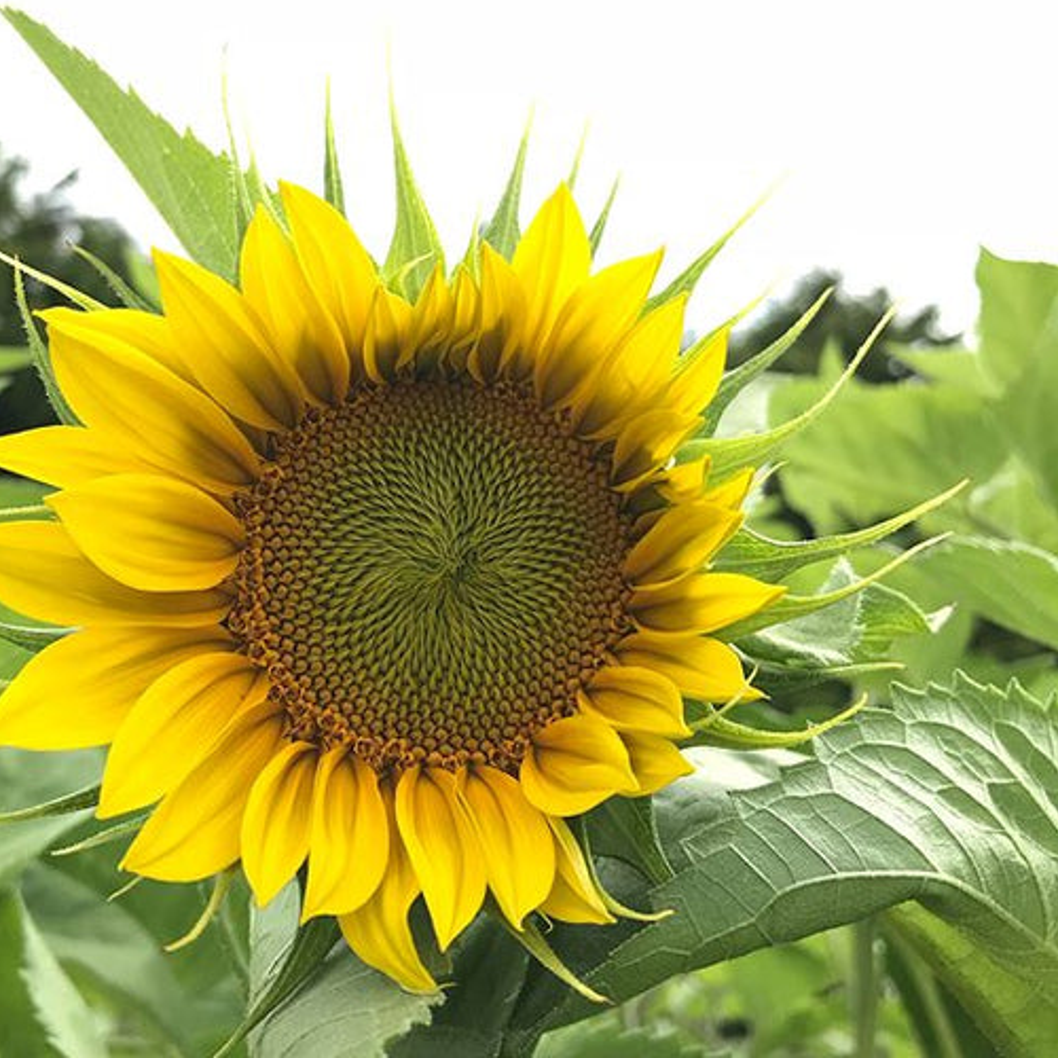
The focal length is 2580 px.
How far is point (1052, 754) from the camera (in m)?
0.645
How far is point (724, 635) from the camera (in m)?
0.619
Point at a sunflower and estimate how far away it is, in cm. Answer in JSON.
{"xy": [377, 572], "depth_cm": 66.3}
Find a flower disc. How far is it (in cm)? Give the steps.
Position in the image: (432, 572)
Edge pixels: (271, 682), (597, 458)
Apparent size = √((597 − 271)² + (682 − 458)²) = 396 px
Real size ≈ 10.1 cm
Distance = focal length × real size ÷ apparent size = 2580 × 10.1 ÷ 396 = 65.8 cm
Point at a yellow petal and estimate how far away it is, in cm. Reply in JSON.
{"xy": [68, 580], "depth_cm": 63.4}
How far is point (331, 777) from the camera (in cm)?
63.4
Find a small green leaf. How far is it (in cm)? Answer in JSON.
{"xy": [149, 151], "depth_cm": 68.8}
